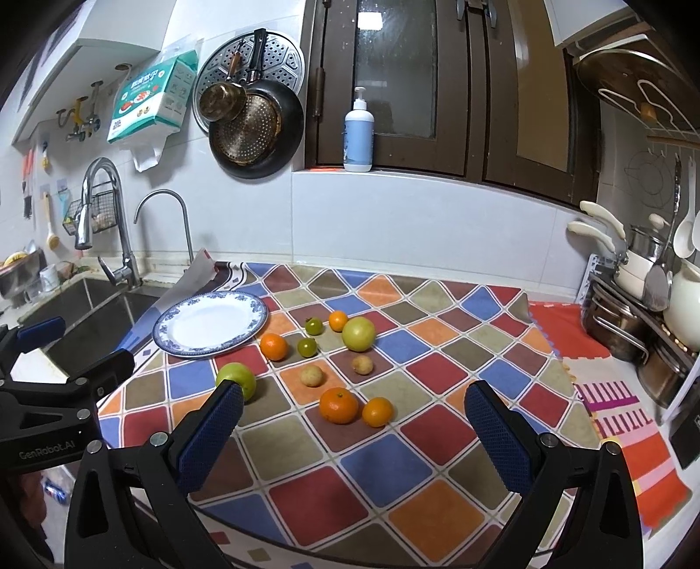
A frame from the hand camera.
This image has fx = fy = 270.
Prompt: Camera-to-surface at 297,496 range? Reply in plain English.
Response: Depth: 19.5 centimetres.

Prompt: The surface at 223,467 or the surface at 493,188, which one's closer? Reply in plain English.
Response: The surface at 223,467 is the nearer one.

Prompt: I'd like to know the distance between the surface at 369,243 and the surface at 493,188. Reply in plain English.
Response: Just about 30.4 centimetres.

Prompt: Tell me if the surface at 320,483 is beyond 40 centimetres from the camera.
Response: No.

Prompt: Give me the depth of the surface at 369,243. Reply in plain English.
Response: Around 55.9 centimetres.

